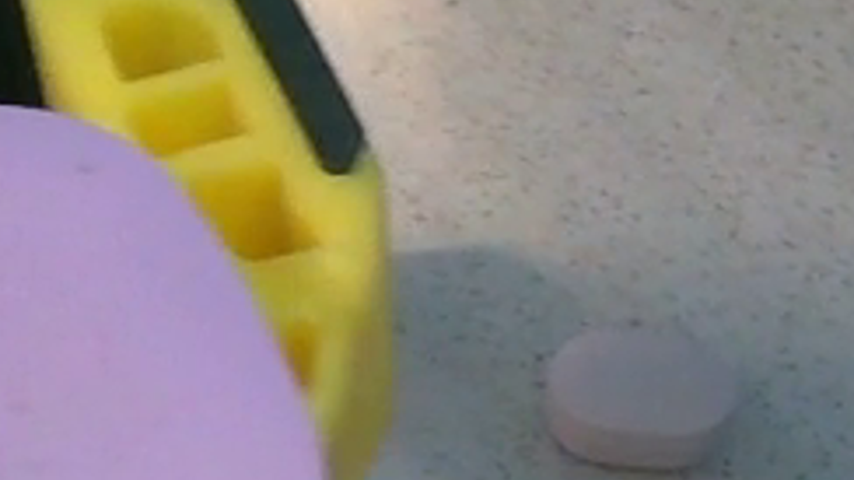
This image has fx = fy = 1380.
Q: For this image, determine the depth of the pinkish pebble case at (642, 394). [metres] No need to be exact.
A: 0.43 m
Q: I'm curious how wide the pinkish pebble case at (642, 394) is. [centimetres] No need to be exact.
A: 6 cm
